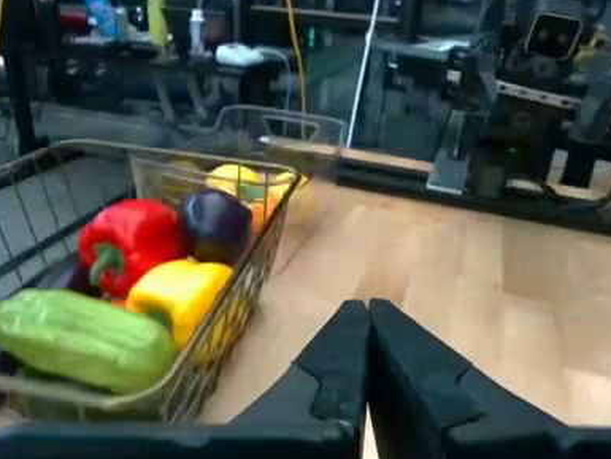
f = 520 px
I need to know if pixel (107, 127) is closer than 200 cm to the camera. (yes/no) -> No
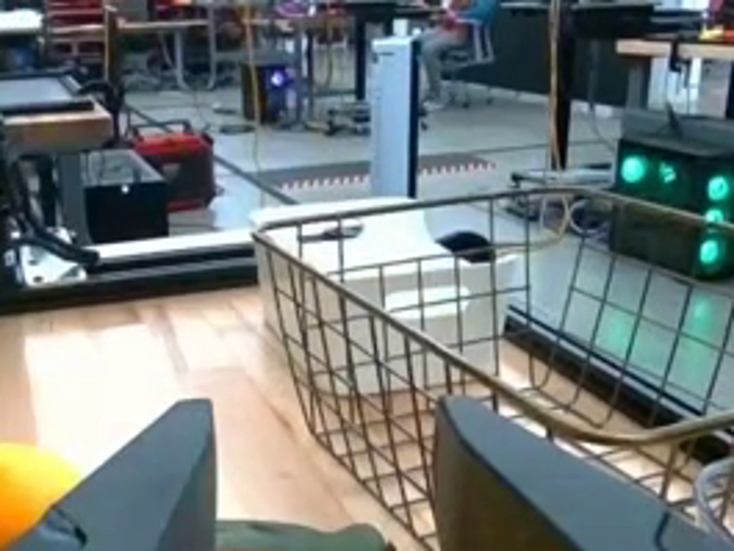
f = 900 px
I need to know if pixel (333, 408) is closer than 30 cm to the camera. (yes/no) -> No
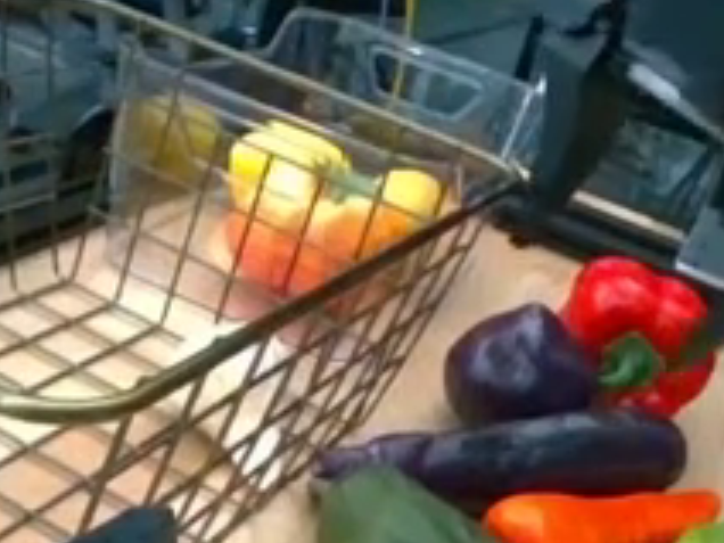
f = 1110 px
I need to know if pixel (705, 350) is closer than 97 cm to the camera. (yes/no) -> Yes
